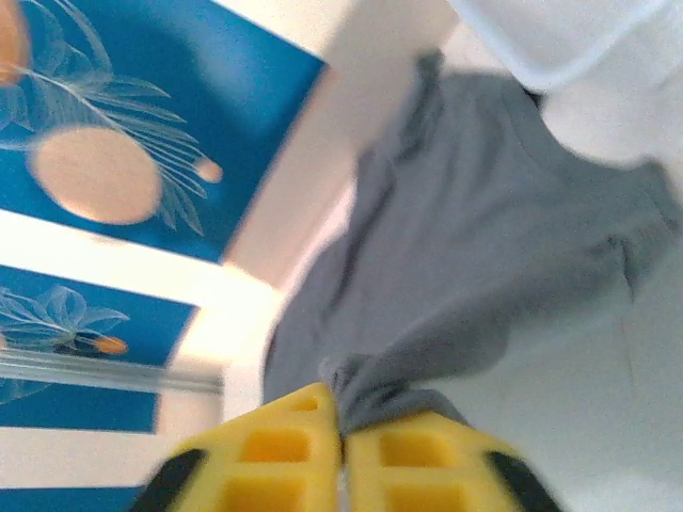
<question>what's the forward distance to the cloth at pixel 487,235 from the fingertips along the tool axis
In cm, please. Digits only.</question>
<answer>30.1</answer>
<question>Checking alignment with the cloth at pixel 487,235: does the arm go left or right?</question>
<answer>right</answer>
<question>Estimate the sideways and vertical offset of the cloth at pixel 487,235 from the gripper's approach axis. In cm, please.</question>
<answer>13.8 right, 9.1 down</answer>
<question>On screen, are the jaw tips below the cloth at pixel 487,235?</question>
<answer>yes</answer>
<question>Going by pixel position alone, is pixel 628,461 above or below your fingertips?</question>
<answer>below</answer>
